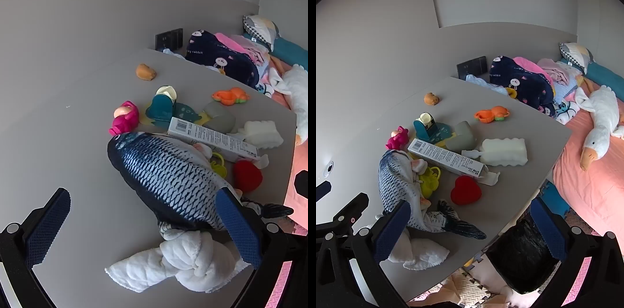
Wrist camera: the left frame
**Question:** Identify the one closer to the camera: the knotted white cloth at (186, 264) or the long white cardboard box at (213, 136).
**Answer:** knotted white cloth

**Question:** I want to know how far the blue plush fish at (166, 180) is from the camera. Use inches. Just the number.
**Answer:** 6.9

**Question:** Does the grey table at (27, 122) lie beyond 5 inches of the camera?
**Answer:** Yes.

